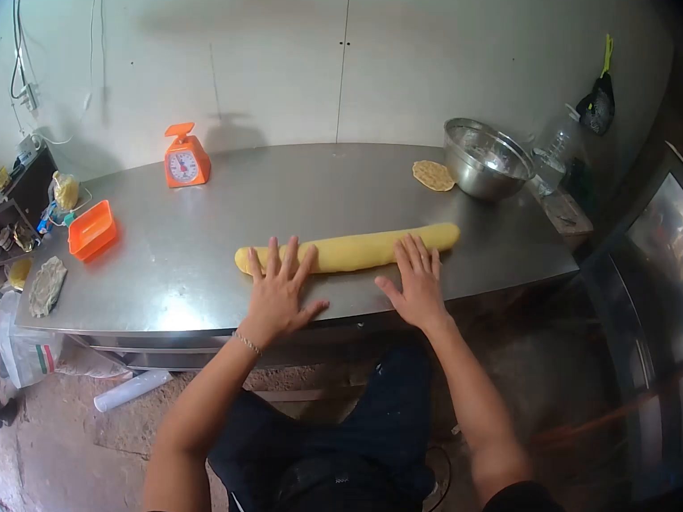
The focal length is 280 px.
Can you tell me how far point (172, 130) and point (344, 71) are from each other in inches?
19.70

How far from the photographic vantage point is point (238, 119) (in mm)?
678

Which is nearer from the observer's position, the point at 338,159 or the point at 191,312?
the point at 191,312

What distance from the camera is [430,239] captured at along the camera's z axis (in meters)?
0.567

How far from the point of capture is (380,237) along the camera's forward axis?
554mm

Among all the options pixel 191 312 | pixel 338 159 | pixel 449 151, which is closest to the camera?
pixel 191 312

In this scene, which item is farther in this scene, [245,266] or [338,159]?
[338,159]

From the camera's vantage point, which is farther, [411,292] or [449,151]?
[449,151]

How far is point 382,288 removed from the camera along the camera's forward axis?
0.502 meters

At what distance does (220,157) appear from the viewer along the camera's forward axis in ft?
2.330

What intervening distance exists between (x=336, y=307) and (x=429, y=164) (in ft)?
1.936

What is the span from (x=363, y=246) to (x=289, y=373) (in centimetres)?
82.5

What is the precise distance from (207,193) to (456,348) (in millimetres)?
694

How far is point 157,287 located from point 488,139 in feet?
3.471

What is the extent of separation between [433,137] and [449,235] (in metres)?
0.414

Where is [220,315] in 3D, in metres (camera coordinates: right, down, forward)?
(-0.228, 0.113, 0.475)

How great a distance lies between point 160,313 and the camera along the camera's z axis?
44.9 centimetres

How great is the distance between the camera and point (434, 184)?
2.539ft

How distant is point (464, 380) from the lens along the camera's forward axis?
405 millimetres

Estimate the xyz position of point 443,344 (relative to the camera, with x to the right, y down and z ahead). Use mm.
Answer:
(183, 158, 448)

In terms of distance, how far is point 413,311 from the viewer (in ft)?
1.591

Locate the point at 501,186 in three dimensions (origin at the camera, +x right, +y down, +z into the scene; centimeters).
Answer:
(46.7, -19.9, 68.2)

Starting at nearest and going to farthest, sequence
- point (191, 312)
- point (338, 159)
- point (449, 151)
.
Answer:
point (191, 312)
point (449, 151)
point (338, 159)
